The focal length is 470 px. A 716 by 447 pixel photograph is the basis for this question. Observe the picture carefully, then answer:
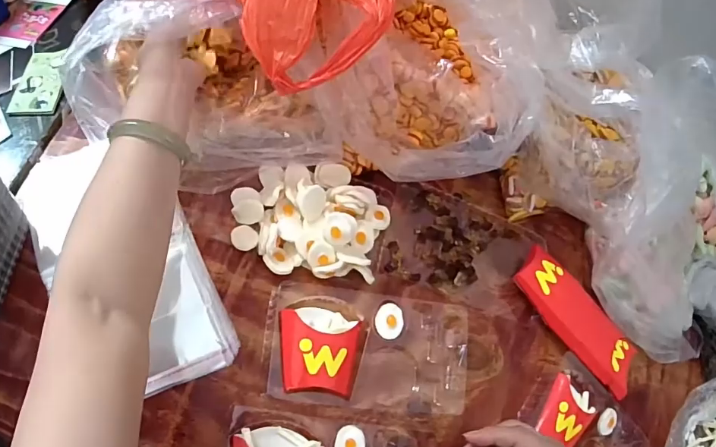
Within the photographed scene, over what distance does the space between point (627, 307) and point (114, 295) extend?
548 millimetres

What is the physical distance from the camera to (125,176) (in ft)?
0.983

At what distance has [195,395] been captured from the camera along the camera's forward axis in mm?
391

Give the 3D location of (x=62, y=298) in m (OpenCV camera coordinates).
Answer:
(-0.184, 0.044, 0.246)

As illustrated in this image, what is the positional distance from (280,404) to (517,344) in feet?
0.895

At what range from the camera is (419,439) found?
16.71 inches

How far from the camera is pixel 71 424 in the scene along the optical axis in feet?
0.610

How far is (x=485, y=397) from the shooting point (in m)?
0.456

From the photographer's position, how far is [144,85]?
0.352 metres

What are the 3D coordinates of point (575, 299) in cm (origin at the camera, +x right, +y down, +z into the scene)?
(25.8, 7.9, 49.8)

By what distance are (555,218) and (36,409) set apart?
0.588 metres

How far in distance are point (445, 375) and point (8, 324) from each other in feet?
1.489

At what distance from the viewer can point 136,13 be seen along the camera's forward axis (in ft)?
1.098

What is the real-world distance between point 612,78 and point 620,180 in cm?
15.9

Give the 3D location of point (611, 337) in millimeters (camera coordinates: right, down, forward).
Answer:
(318, 124, 500)

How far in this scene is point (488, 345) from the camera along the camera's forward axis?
0.482 m

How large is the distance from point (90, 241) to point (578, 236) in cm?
56.5

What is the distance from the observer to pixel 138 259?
0.293m
